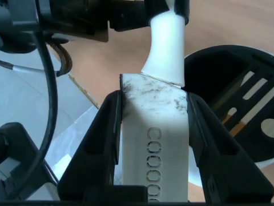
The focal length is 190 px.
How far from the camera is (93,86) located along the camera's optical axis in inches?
20.51

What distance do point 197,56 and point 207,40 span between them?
13.38 inches

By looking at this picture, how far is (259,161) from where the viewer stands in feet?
0.56

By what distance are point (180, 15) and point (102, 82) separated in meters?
0.40

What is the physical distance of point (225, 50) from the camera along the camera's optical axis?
22.2 cm

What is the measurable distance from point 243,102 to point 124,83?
0.451 feet

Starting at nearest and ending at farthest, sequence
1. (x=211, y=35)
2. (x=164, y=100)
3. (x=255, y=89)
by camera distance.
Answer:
(x=164, y=100) → (x=255, y=89) → (x=211, y=35)

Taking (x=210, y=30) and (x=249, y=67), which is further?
(x=210, y=30)

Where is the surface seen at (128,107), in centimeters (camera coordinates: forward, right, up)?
(13.2, -0.6, -0.3)

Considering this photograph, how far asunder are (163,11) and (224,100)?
122 mm

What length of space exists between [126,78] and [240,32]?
50.0cm

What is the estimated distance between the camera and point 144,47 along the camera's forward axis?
55.8 centimetres

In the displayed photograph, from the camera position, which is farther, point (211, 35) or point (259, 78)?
point (211, 35)

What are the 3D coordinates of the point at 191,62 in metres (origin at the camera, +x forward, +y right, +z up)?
(0.224, 0.066, 0.049)

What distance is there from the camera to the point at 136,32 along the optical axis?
23.63 inches

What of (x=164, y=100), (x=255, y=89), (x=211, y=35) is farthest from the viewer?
(x=211, y=35)

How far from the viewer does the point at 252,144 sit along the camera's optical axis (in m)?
0.18

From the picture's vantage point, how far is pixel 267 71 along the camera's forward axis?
0.20m

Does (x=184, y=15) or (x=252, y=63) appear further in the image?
(x=252, y=63)

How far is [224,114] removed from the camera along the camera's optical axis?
200mm

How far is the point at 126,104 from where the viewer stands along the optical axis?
0.13 m

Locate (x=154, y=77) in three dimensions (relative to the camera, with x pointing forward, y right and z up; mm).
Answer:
(138, 13, 19)

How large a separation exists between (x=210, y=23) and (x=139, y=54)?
231 mm
